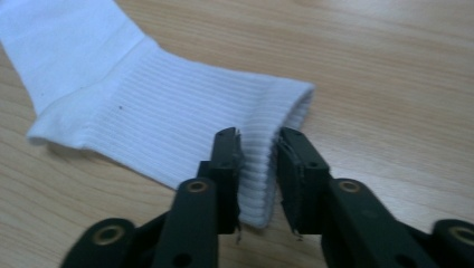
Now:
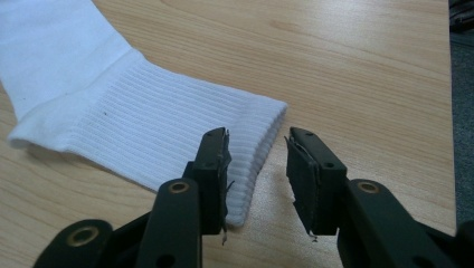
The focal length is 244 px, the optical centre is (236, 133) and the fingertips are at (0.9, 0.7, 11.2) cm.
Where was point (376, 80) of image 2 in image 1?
[420, 61]
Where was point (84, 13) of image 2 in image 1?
[96, 1]
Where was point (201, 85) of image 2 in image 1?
[219, 73]
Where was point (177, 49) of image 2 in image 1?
[192, 35]
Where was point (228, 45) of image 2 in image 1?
[247, 27]
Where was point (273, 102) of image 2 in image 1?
[295, 84]
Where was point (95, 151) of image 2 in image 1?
[112, 147]
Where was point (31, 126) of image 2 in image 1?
[48, 124]
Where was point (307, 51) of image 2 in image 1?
[337, 30]
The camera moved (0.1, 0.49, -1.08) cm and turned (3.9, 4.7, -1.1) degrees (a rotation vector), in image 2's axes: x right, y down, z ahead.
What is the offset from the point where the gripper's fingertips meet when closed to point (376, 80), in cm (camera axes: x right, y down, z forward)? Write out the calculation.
Match in image 1: (420, 61)
Lens distortion: small
Without the rotation = (420, 61) rotated by (-3.9, -4.7, 1.1) degrees = (389, 85)
Disparity in x = 389 - 376 = 13 px
Pixels from centre = 389 - 236 = 153 px
Depth = (focal length * move right - pixels from centre * move ahead) / disparity = (244 * 0.1 - 153 * (-1.08)) / 13 = (24.4 - (-165.24)) / 13 = 189.64 / 13 = 14.6 cm
Right of the camera = (x - centre x) * depth / focal length = (376 - 236) * 14.6 / 244 = 8.4 cm
Down from the camera = (y - centre y) * depth / focal length = (80 - 133) * 14.6 / 244 = -3.2 cm
From the fingertips = (right, down, depth) - fingertips = (8.4, -3.2, 14.6) - (0.9, 0.7, 11.2) = (7.5, -3.9, 3.4) cm
Between the fingers? no
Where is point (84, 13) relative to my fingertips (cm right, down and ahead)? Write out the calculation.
Match in image 1: (96, 1)
Lens distortion: small
Without the rotation = (96, 1) rotated by (-3.9, -4.7, 1.1) degrees = (76, 13)
Disparity in x = 76 - 84 = -8 px, too small to triangulate
Depth: about 18.8 cm
Right of the camera: about -11.9 cm
Down from the camera: about -9.4 cm
From the fingertips = (right, down, depth) - fingertips = (-11.9, -9.4, 18.8) - (0.9, 0.7, 11.2) = (-12.8, -10.1, 7.6) cm
Between the fingers? no
